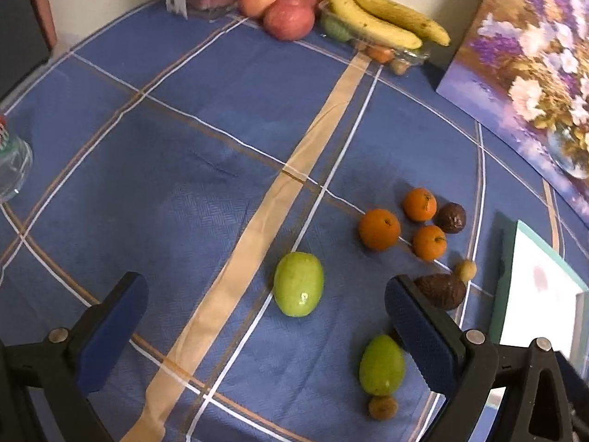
Tell me if the green fruit is wider than 9 centimetres. Reply YES or NO. NO
Give the depth of the oranges relative to the camera. Looks like 23.7 centimetres.
